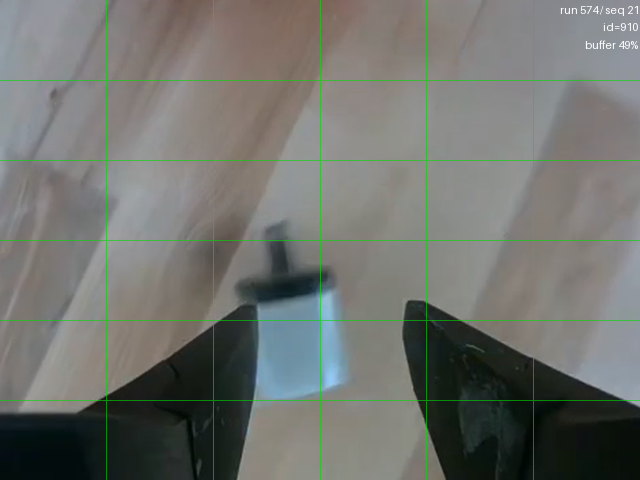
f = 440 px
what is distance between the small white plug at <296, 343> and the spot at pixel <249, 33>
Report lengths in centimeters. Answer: 10.9 centimetres
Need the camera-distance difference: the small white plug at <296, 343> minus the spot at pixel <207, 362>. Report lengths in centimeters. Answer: 5.5 centimetres
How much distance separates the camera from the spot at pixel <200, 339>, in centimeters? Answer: 8.1 centimetres
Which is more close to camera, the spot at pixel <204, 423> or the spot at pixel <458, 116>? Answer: The spot at pixel <204, 423>
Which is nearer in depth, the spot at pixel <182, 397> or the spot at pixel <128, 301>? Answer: The spot at pixel <182, 397>
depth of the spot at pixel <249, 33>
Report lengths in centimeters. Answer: 15.6 centimetres
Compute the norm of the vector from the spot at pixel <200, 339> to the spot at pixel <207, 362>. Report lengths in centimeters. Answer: 1.1 centimetres
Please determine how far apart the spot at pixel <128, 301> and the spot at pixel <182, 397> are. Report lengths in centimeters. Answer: 9.9 centimetres
